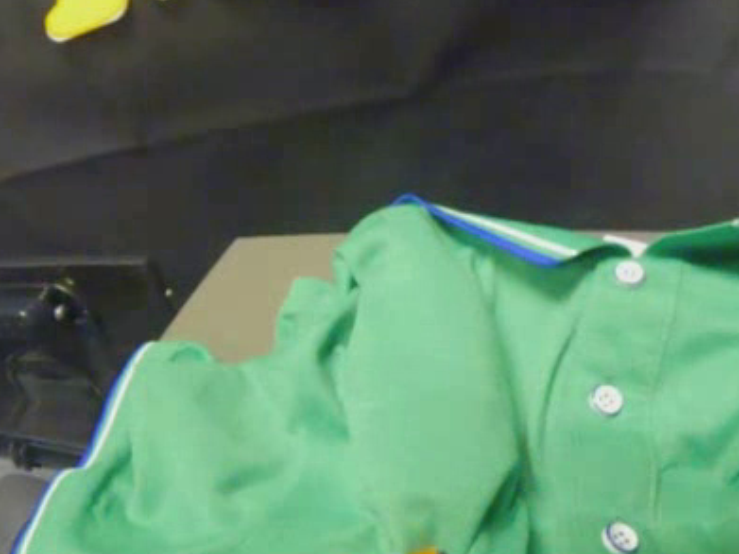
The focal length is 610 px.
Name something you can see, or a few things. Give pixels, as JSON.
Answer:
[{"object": "grey table", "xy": [242, 290]}, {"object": "green polo shirt", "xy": [601, 475]}]

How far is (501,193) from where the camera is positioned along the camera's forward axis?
67.2 cm

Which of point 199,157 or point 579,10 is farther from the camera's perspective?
point 199,157

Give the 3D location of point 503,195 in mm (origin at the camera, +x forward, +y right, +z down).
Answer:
(673, 148, -106)

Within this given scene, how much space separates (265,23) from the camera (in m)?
0.596

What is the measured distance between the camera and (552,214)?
0.676 meters

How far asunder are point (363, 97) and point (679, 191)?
0.376 m

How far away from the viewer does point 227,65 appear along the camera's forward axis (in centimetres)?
62.8

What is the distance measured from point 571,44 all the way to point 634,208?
0.232m

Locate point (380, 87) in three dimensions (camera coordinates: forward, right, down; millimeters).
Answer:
(627, -2, -228)

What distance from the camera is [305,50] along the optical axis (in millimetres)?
609

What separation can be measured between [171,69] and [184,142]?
0.340 feet

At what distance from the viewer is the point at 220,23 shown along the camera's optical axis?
0.599 m

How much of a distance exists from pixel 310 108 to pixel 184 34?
190 millimetres

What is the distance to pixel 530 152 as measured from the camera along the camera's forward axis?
2.099ft

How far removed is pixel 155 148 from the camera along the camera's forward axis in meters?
0.698
